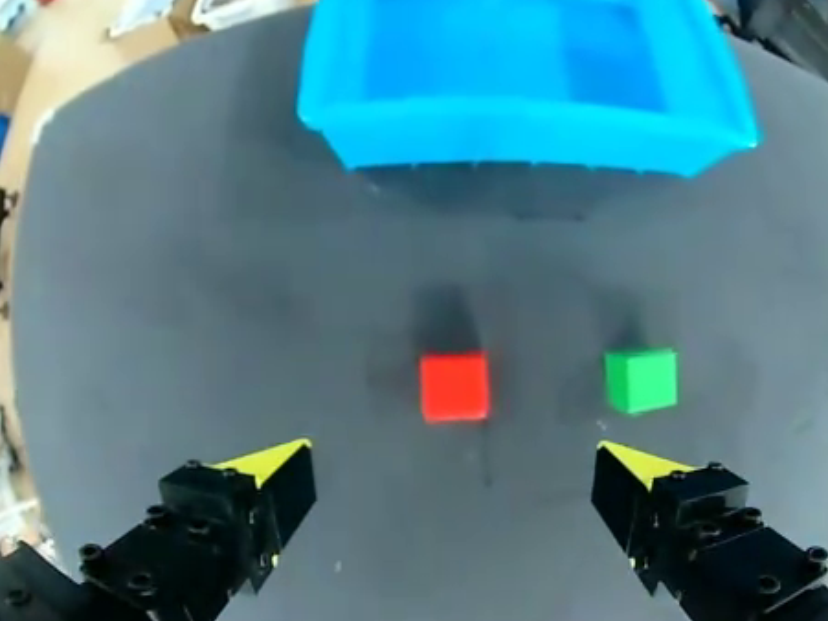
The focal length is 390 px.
Q: Which sits in front relative to the camera, the green cube at (639,377) or the blue plastic box? Answer in JSON.
A: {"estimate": "green cube"}
Q: Please work out how wide the red cube at (456,379) is. Answer in cm. Answer in JSON.
A: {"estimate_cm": 3.1}
Q: Range to the red cube at (456,379)? Answer in cm. Answer in JSON.
A: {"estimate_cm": 17.7}
